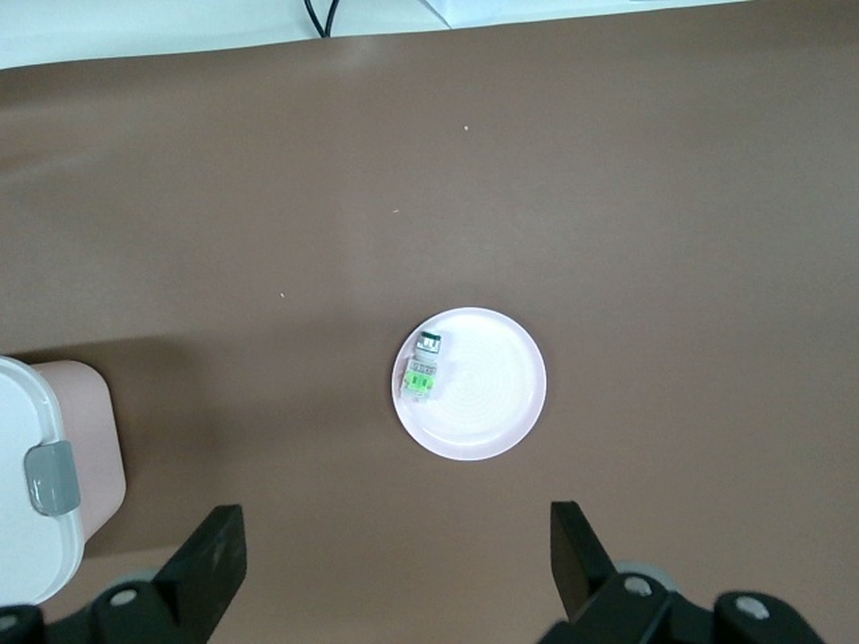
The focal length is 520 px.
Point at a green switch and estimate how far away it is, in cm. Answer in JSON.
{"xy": [426, 366], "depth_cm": 60.5}
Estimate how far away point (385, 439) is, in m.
0.638
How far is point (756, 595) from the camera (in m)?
0.099
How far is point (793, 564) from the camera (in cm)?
67.4
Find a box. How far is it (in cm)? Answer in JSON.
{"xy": [35, 476], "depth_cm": 46.6}
